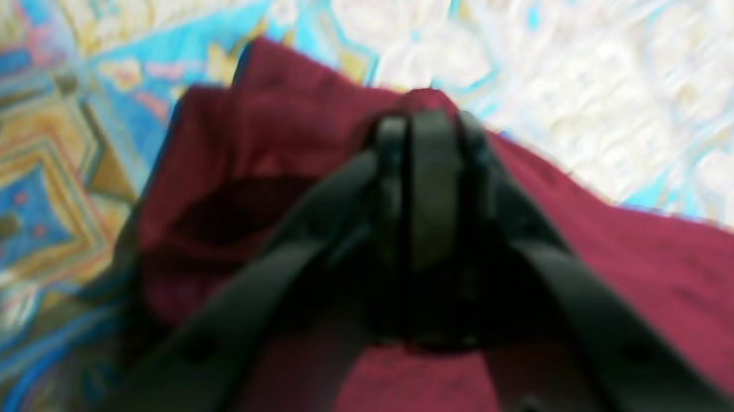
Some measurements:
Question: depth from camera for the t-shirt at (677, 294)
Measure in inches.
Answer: 11.6 inches.

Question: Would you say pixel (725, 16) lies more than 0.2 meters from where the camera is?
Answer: Yes.

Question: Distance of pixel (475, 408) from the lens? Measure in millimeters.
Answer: 242 millimeters.

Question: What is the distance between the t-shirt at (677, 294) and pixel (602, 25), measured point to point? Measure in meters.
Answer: 0.163 meters.

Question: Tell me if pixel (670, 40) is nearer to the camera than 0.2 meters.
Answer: No.

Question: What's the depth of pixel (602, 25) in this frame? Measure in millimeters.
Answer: 297 millimeters.

